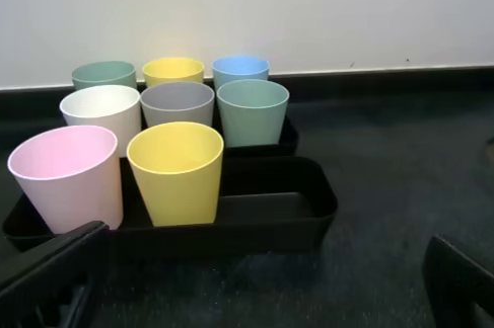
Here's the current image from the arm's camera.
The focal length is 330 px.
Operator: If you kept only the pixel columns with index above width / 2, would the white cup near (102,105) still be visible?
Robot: No.
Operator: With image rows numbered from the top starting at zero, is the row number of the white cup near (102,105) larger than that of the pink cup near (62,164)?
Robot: No.
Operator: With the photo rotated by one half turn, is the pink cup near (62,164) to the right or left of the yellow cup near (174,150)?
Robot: Right.
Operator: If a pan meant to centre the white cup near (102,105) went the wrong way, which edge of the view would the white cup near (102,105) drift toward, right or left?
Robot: Left.
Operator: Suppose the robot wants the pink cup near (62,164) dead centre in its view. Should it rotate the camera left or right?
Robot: Left.
